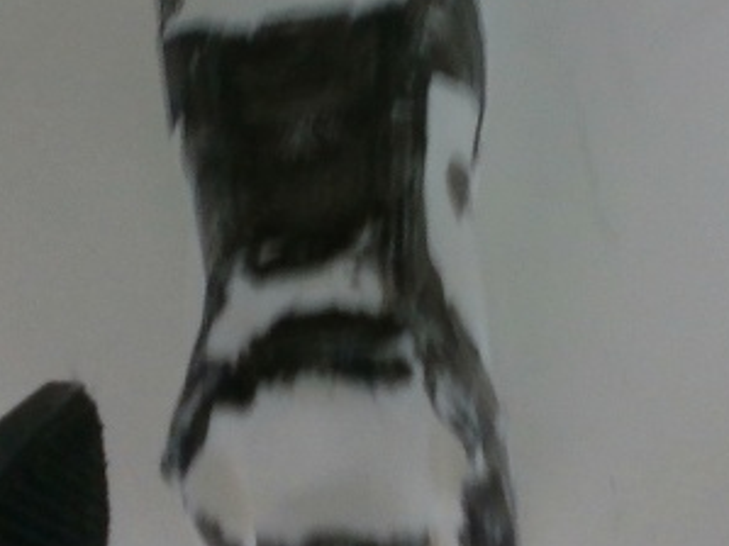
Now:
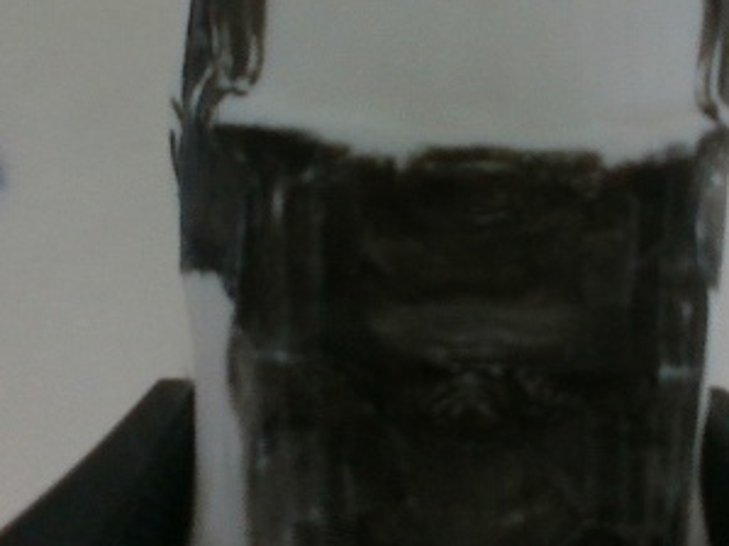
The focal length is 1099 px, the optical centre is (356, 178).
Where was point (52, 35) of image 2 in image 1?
out of view
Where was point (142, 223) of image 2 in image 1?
[49, 157]
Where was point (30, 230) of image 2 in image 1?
out of view
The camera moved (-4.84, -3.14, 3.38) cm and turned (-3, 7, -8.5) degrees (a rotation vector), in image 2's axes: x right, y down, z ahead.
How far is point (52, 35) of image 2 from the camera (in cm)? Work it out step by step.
Match in image 1: out of view, so can't triangulate
Estimated depth ~ 16.1 cm
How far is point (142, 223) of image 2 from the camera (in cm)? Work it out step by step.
Match in image 1: (49, 157)
Lens distortion: small
Without the rotation = (49, 157) rotated by (3, -7, 8.5) degrees = (-91, 40)
Parallax in x = -91 - 142 = -233 px
Pixels from centre = -91 - 356 = -447 px
Depth = (focal length * move right - pixels from centre * move ahead) / parallax = (1099 * (-4.84) - (-447) * 3.38) / (-233) = (-5319.16 - (-1510.86)) / (-233) = -3808.3 / (-233) = 16.3 cm
